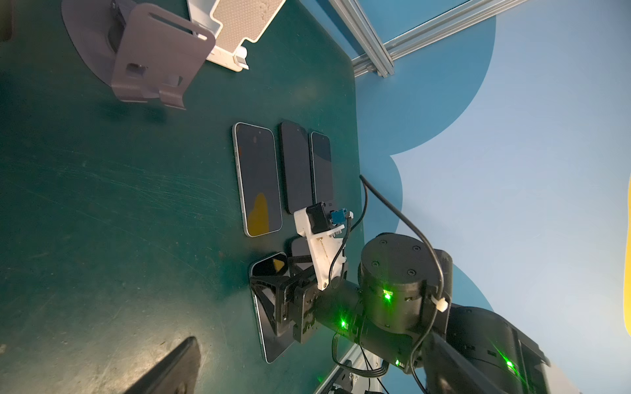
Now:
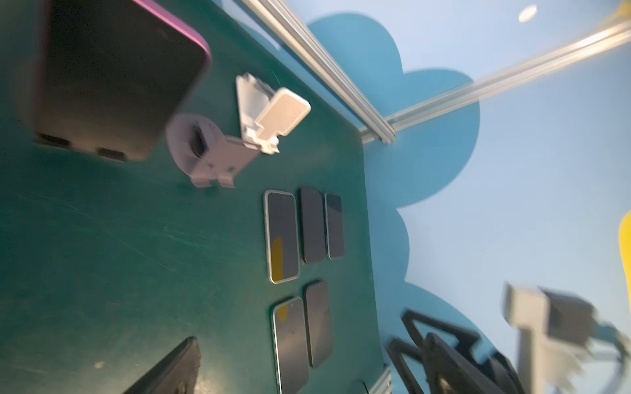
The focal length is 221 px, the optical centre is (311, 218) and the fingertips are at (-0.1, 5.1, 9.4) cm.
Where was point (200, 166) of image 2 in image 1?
[120, 67]
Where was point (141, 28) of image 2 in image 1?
out of view
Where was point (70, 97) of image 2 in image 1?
out of view
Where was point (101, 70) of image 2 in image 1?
out of view
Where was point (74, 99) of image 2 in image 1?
out of view
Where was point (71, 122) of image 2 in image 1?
out of view
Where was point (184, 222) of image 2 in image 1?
[115, 157]
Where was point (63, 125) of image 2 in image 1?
out of view
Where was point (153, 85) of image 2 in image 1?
out of view
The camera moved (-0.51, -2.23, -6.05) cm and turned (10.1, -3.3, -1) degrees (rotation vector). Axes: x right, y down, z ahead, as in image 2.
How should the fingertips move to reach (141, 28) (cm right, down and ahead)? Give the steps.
Same point in image 1: out of view, so can't triangulate
Depth by eye ~ 11.8 cm
Right of the camera ~ -9.0 cm
Down from the camera ~ -9.5 cm
Offset = (right, down, depth) - fingertips = (-9.0, -9.5, 11.8) - (-0.1, 5.1, 9.4) = (-8.9, -14.6, 2.4) cm
If I closed now, would that point be between the fingertips? no
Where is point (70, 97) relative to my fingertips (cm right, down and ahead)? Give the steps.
Same point in image 1: out of view, so can't triangulate
Depth by eye ~ 14.4 cm
Right of the camera ~ -15.6 cm
Down from the camera ~ -7.4 cm
Offset = (right, down, depth) - fingertips = (-15.6, -7.4, 14.4) - (-0.1, 5.1, 9.4) = (-15.5, -12.5, 5.0) cm
If I closed now, would that point be between the fingertips? no
